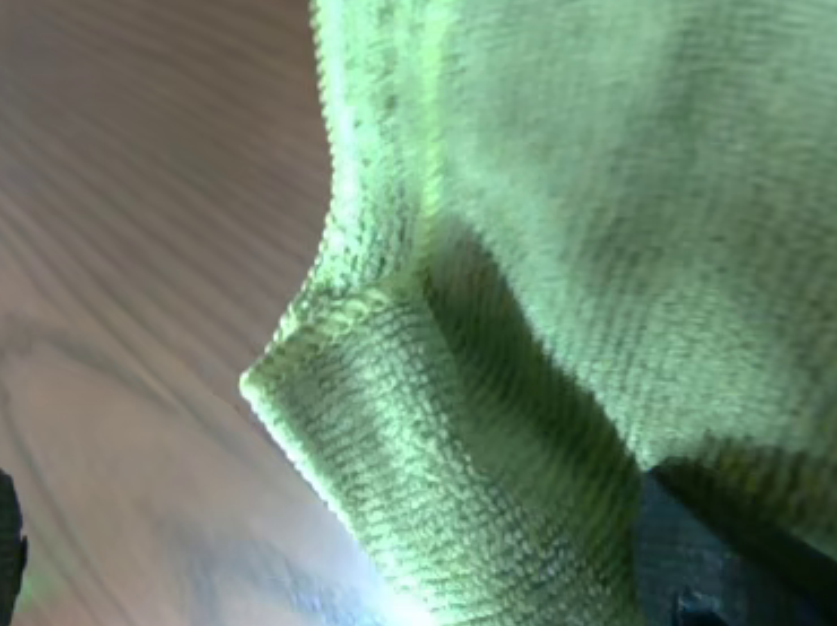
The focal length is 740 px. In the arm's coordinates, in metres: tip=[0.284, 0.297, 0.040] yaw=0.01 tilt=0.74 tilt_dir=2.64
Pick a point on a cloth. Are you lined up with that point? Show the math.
Cloth: at (679, 57)
Where the gripper would land if it went straight down: (382, 486)
Error right in the picture ≈ 0.035 m
Error up in the picture ≈ 0.061 m
Picture right, in the arm's axes = (cos(yaw), sin(yaw)) = (cos(0.01), sin(0.01)) = (1.000, 0.010)
Picture up, in the arm's axes = (-sin(yaw), cos(yaw)) = (-0.010, 1.000)
Move = error right * picture right + error up * picture up = 0.035 * (1.000, 0.010) + 0.061 * (-0.010, 1.000) = (0.034, 0.061) m
New position = tip + move = (0.284, 0.297) + (0.034, 0.061) = (0.318, 0.358) m
Length of the move = sqrt(0.034^2 + 0.061^2) = 0.070 m
Lined up (within 0.02 m)? 0.070 >= 0.02, so no
